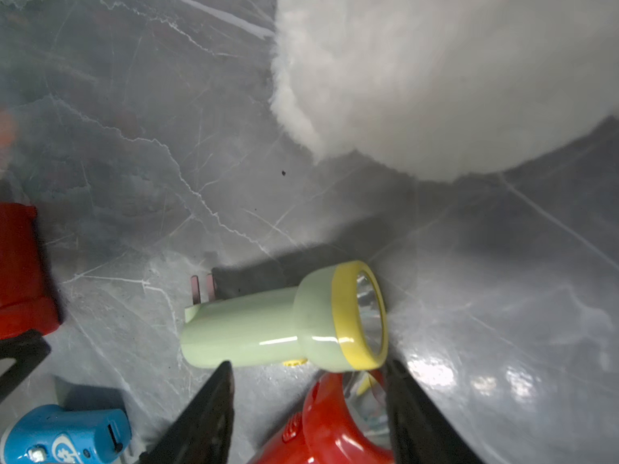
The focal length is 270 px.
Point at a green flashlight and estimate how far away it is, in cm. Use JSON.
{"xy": [321, 320], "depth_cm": 11.5}
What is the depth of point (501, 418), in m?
0.133
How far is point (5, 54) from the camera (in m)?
0.266
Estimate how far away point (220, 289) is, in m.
0.192
